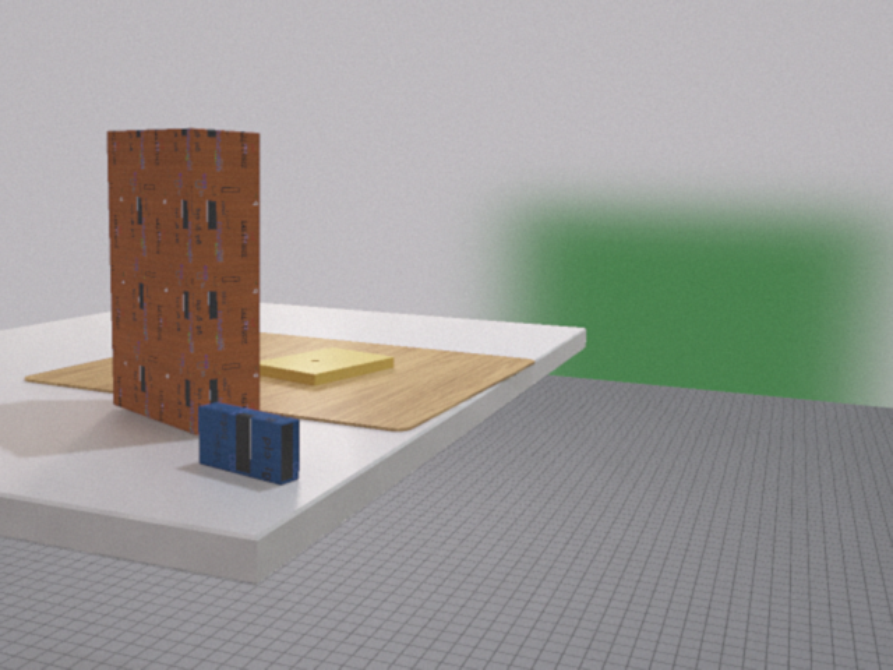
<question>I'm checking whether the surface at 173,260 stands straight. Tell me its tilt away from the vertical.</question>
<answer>0 deg</answer>
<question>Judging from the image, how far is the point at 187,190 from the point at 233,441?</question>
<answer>0.180 meters</answer>
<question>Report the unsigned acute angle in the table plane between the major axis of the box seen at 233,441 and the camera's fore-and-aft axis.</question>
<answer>57 deg</answer>
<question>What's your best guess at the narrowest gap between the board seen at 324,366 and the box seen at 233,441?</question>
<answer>0.225 meters</answer>
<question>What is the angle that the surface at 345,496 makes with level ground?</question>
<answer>90 deg</answer>
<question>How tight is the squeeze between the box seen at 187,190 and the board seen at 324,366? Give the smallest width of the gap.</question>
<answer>0.106 meters</answer>
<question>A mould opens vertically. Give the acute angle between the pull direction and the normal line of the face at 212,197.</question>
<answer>90 deg</answer>
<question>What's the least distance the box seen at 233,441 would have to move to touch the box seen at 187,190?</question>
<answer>0.053 meters</answer>
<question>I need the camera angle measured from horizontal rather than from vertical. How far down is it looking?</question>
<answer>9 deg</answer>
